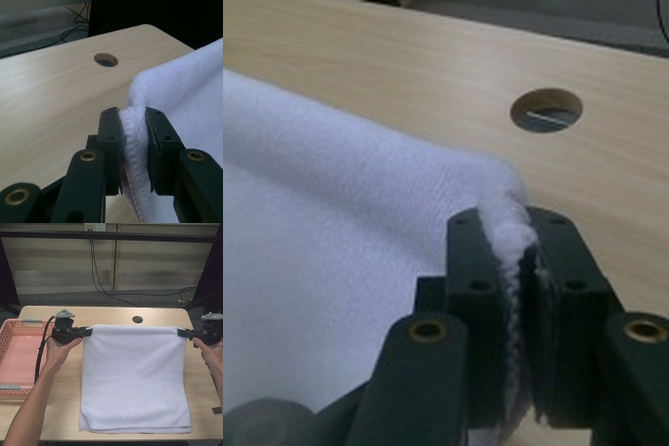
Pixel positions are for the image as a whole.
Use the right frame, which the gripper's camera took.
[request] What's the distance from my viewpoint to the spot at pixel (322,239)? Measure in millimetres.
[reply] 160
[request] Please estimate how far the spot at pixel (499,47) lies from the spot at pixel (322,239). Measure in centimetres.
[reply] 30.2
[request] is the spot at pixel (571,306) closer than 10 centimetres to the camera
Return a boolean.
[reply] true
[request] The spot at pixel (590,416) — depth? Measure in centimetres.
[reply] 7.9
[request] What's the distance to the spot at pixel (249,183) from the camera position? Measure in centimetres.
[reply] 17.2
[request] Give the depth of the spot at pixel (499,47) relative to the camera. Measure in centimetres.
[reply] 41.0
